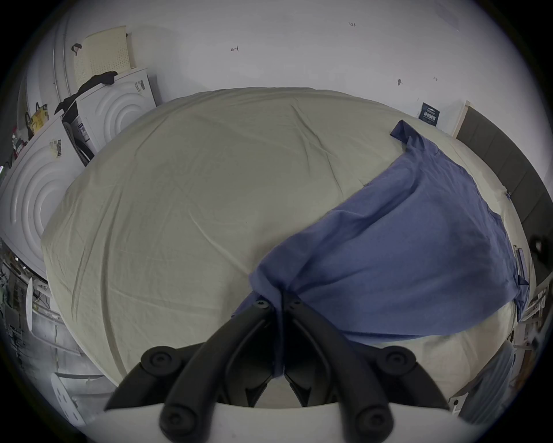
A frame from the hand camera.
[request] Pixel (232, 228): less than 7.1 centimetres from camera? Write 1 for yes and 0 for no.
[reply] 0
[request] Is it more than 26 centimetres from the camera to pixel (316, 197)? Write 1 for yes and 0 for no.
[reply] 0
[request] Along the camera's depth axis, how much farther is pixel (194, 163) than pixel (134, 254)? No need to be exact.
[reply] About 9 centimetres
